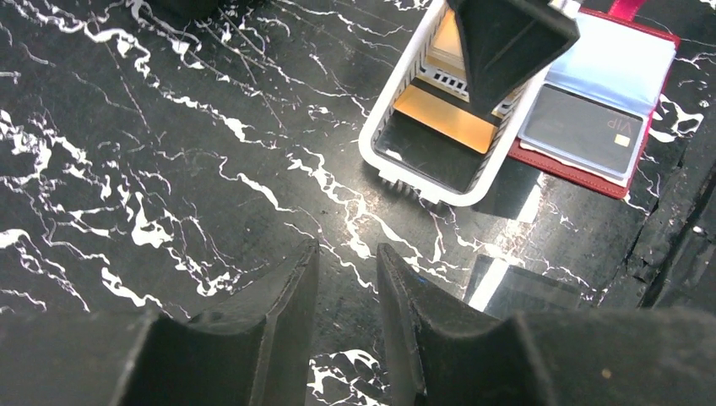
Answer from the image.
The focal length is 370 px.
**Which border of the image, left or right, is farther from the dark VIP card located at (577, 128)?**
left

**If a wipe transition reveals the image starting from the left edge, is the gripper revealed after or before the dark VIP card located at (577, 128)?**
before

